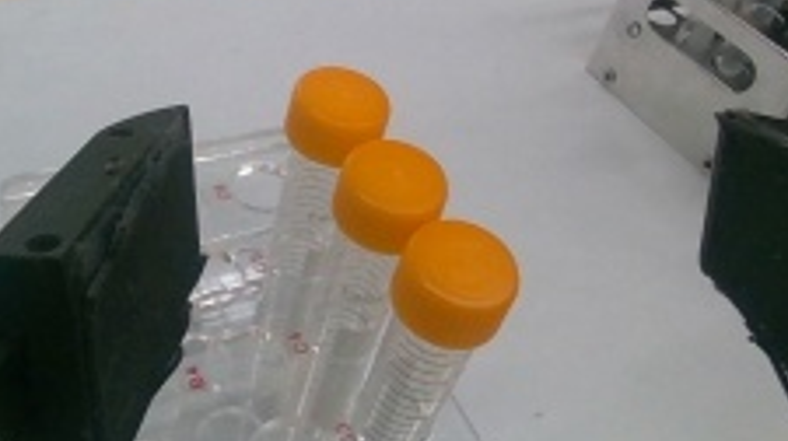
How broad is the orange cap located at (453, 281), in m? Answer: Just about 0.018 m.
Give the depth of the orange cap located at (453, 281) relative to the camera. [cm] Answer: The camera is 12.6 cm from the orange cap located at (453, 281).
